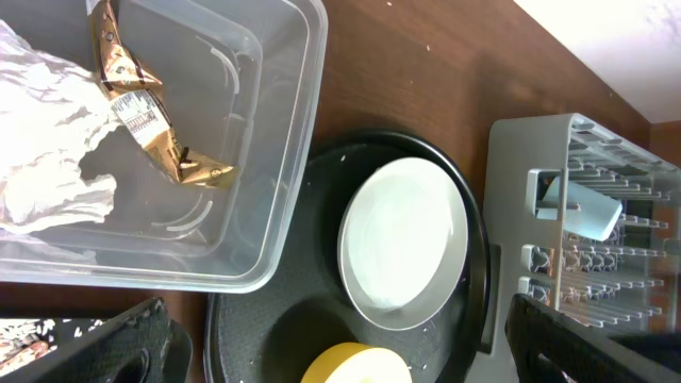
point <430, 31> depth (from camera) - 422mm
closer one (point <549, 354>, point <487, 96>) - Point <549, 354>
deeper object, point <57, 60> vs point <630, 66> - Point <630, 66>
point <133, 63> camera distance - 213mm
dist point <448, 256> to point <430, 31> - 279mm
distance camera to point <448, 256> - 429mm
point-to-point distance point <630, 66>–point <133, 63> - 819mm
